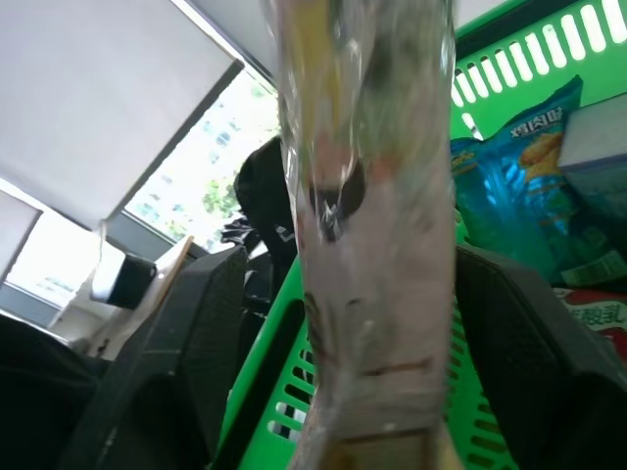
Could you estimate how far the box at <377, 293> is from the camera?
2.8 in.
In terms of distance from the camera, by what margin does the spot at <602, 33> exceed the spot at <490, 284>?
7.1 in.
I want to know how far the spot at <602, 33> is from the spot at <579, 284>.
6.8 in.
From the camera's point of view, is the spot at <566, 114> more than 6 in away?
Yes.
What's the spatial distance between the spot at <490, 284> and the box at <377, 293>?
1.0 in.
Which is farther from the spot the photo was taken from, the spot at <513, 290> or the spot at <566, 201>?
The spot at <566, 201>.
Please tell me the depth of the spot at <579, 284> as seen from the camera.
8.8 in.
Please tell me the depth of the spot at <523, 15> as seen from the camera.
10.4 in.
